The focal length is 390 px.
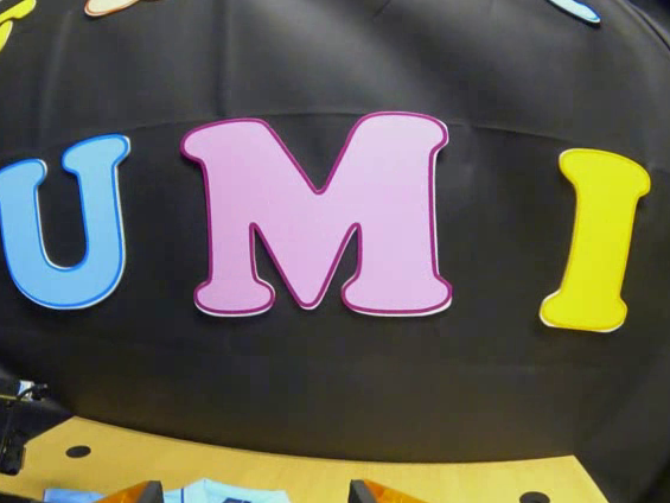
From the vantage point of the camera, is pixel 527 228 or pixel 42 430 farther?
pixel 42 430

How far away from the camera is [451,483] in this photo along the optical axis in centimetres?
50.5

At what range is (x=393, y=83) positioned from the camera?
19.20 inches

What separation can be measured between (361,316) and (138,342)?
1.208 feet

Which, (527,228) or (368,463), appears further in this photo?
(368,463)

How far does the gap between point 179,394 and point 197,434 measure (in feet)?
0.37

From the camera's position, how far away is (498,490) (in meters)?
0.47

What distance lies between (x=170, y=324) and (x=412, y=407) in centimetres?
40.9

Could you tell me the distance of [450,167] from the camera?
1.606ft

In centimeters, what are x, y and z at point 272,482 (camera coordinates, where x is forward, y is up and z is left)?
(50.6, -42.0, 8.6)

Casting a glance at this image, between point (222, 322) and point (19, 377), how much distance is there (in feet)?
1.83

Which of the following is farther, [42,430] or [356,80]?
[42,430]

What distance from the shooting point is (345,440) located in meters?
0.57

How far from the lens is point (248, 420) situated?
57.6 centimetres

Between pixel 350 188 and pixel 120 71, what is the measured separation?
1.404ft

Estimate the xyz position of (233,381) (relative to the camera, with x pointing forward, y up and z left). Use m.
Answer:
(0.555, -0.233, 0.158)

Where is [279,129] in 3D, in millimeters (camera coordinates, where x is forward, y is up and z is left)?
(497, 191, 67)

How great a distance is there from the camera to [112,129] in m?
0.49

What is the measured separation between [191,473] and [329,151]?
2.034ft

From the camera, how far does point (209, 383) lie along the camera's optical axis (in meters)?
0.56

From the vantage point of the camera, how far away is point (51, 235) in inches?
20.04
